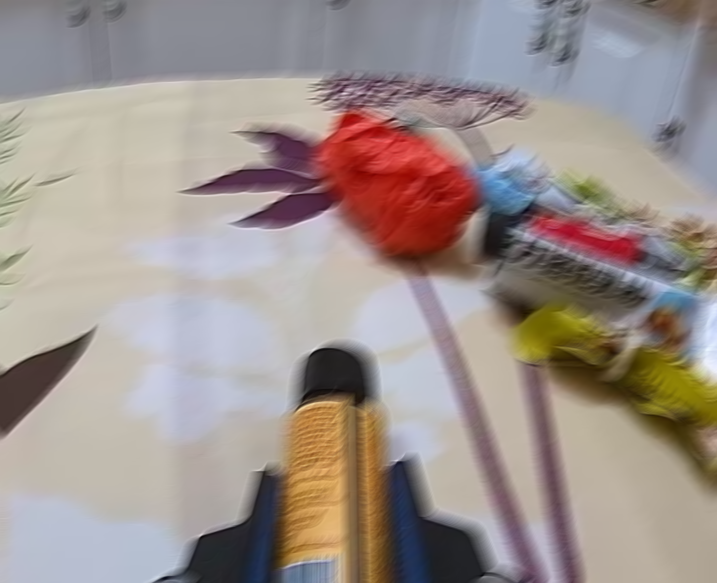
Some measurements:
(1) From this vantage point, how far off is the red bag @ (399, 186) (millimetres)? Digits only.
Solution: 206
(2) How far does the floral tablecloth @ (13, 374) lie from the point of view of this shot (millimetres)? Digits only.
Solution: 153
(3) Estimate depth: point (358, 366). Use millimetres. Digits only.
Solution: 134
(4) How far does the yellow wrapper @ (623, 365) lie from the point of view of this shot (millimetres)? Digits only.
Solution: 167
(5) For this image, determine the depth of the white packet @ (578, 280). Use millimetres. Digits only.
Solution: 183
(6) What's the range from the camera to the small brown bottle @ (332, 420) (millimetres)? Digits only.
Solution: 117
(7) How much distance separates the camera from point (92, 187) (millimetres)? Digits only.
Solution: 250
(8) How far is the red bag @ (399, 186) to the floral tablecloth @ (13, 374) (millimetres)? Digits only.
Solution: 153
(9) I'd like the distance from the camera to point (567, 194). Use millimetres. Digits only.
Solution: 259
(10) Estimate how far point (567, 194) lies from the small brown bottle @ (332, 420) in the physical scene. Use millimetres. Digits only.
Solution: 196
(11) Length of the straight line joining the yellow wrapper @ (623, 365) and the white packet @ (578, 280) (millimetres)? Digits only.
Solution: 34
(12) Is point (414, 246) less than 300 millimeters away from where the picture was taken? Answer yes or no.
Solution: Yes.
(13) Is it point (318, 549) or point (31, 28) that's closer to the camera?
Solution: point (318, 549)
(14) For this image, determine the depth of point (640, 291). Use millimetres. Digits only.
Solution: 179
